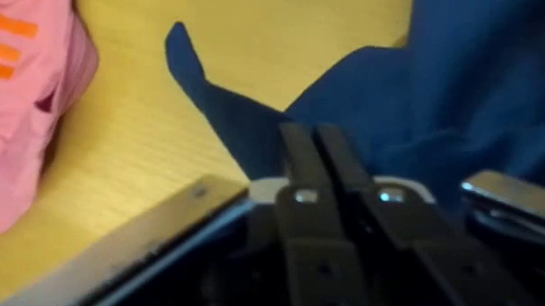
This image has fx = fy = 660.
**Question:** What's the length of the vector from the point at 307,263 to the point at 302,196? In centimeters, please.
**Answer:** 2.8 centimeters.

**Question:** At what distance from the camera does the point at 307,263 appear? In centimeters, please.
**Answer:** 10.0 centimeters.

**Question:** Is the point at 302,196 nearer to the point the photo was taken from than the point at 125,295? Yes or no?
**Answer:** No.

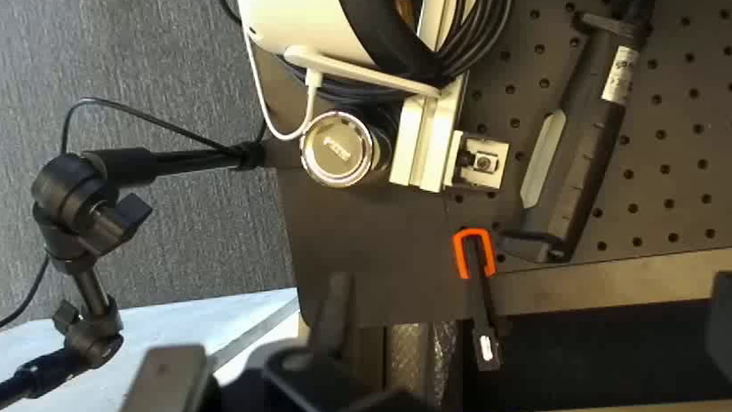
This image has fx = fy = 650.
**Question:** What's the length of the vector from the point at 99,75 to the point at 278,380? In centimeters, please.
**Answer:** 147.5 centimeters.

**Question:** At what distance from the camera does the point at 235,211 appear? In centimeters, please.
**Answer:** 139.0 centimeters.

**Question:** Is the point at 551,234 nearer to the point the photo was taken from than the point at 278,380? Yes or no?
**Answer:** No.

